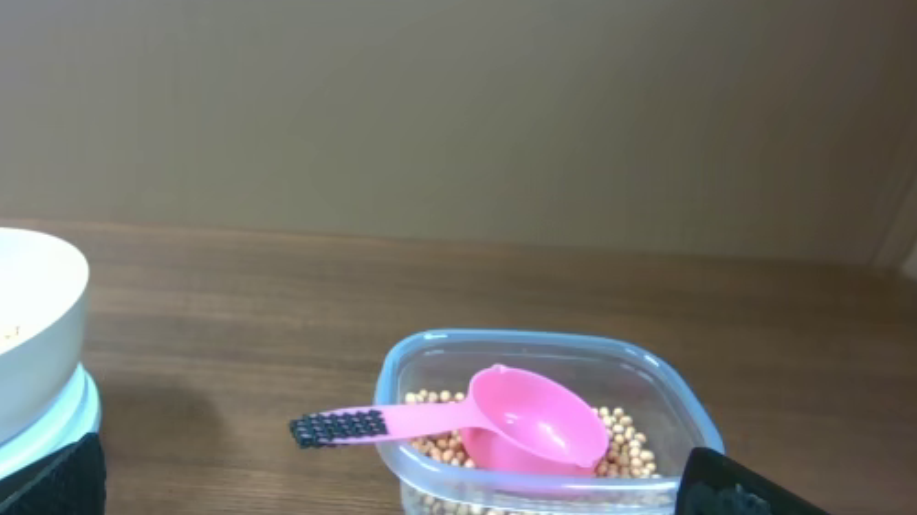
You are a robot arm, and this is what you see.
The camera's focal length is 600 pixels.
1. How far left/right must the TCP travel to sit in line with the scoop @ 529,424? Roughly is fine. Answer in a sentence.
Lining my fingers up with the scoop @ 529,424 takes a sideways move of 3 inches to the right.
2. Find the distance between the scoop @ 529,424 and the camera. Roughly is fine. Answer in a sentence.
Measured from the camera, the scoop @ 529,424 is 13 inches away.
